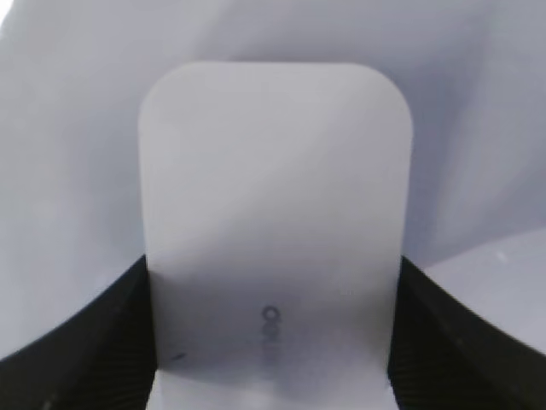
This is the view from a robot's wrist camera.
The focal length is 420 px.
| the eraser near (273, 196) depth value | 9.8 cm |
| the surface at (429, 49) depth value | 11.6 cm |
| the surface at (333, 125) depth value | 9.5 cm |
